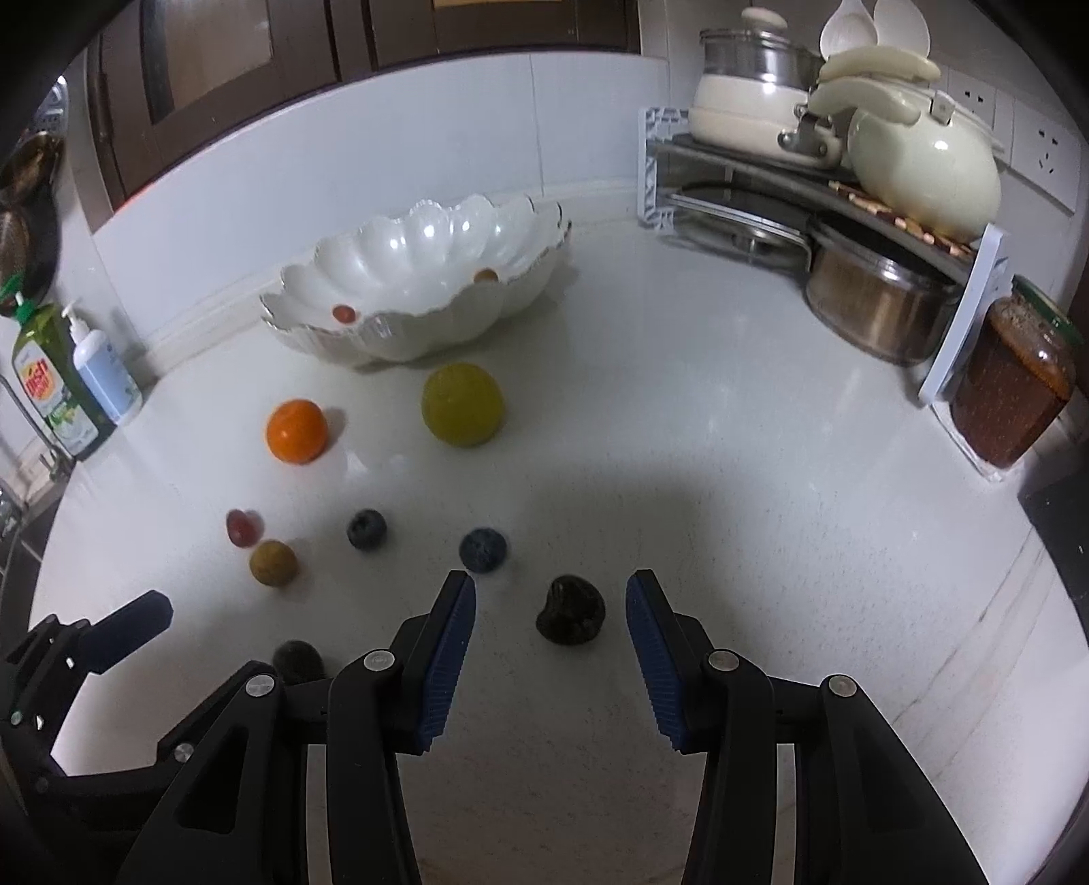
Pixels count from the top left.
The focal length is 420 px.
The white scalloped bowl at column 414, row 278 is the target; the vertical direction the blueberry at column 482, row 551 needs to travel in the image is up.
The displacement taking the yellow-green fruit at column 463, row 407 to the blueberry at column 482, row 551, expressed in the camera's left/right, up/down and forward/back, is 1.6 cm right, 7.1 cm down and 3.5 cm back.
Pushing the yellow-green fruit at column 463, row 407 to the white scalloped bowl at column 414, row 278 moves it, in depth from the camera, farther
